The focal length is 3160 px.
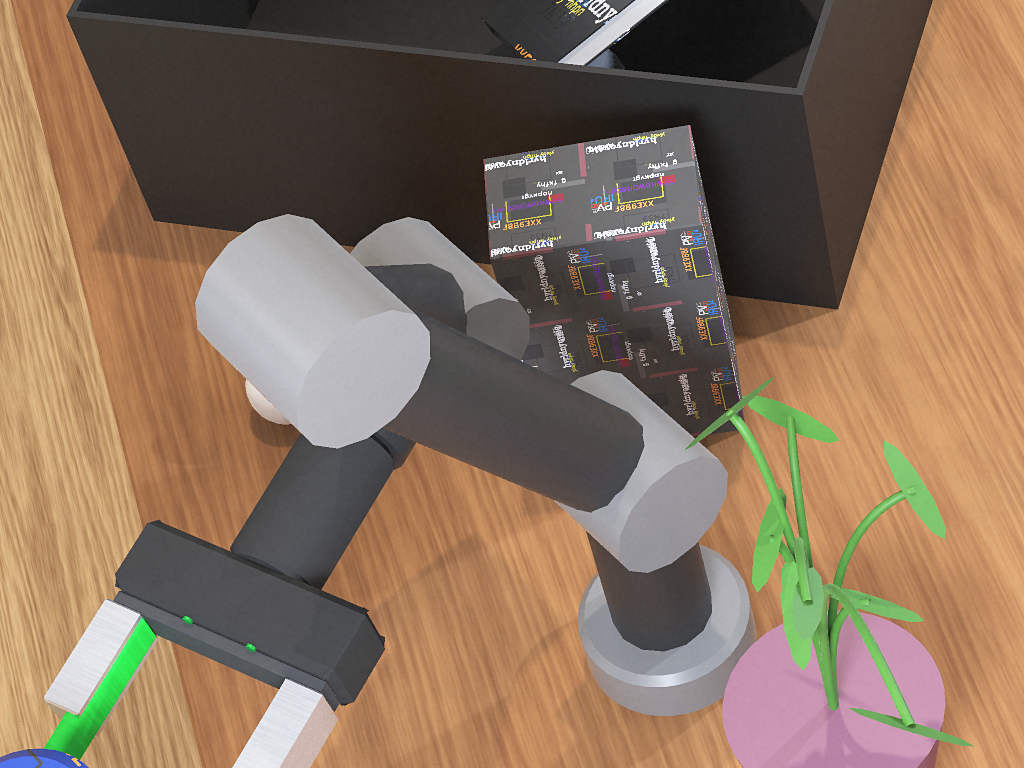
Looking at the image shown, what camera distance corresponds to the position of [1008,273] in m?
1.66

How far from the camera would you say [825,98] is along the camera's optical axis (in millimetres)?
1579

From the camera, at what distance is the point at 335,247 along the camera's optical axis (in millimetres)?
1241

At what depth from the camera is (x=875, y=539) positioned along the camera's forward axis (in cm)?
157.7

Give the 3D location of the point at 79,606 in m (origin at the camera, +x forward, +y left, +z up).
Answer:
(2.794, 0.382, -0.197)

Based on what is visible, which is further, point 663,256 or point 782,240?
point 782,240

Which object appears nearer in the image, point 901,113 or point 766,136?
point 766,136

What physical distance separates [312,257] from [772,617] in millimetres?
426

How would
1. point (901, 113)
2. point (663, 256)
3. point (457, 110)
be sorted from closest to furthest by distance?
point (663, 256) → point (457, 110) → point (901, 113)

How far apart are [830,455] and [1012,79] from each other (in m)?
0.27

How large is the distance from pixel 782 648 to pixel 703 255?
20.0cm

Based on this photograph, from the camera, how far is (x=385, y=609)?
1.61m

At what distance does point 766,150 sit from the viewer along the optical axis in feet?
5.17

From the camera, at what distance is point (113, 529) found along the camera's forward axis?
283.9 cm

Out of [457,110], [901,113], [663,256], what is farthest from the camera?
[901,113]

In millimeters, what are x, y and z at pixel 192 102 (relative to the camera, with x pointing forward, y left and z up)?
(1691, 171, 151)

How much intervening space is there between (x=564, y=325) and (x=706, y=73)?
282mm

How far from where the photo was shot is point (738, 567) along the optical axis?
158.2 centimetres

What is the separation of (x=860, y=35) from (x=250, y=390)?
368 mm

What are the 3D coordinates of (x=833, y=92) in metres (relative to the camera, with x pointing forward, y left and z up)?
(1.593, -0.162, 0.147)

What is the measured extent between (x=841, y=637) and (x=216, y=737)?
1.095 ft

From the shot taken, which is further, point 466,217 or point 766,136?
point 466,217

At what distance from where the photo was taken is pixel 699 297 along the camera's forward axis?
1543 mm
